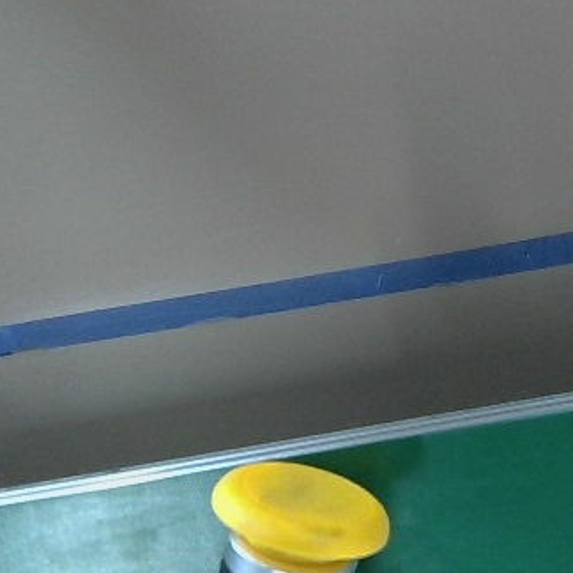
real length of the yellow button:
4 cm
